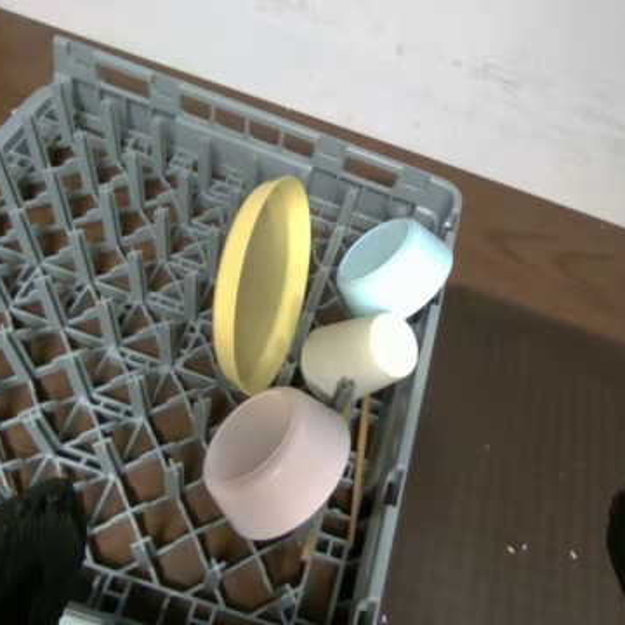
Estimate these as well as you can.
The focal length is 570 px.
Input: After exchanging the two side halves of this picture, would the right half contain the part of the grey dish rack at (2, 365)?
Output: Yes
Input: If air were blown at the grey dish rack at (2, 365) from the outside inward toward the photo's middle, which way would the grey dish rack at (2, 365) be pushed, right or left?
Output: Right
